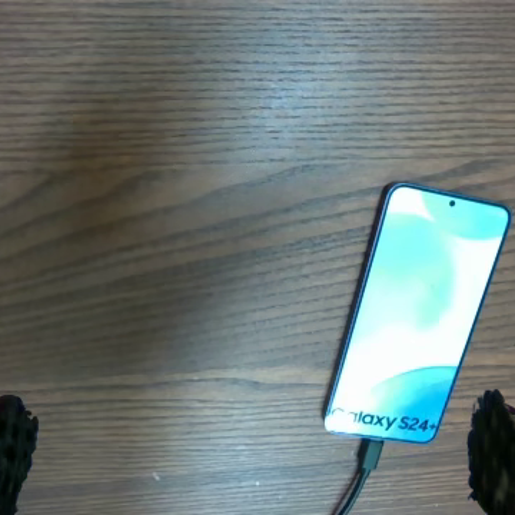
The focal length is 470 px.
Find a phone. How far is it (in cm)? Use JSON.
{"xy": [438, 236], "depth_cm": 26.2}
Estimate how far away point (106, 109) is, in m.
0.236
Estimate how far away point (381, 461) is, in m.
0.310
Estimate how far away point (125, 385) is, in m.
0.278
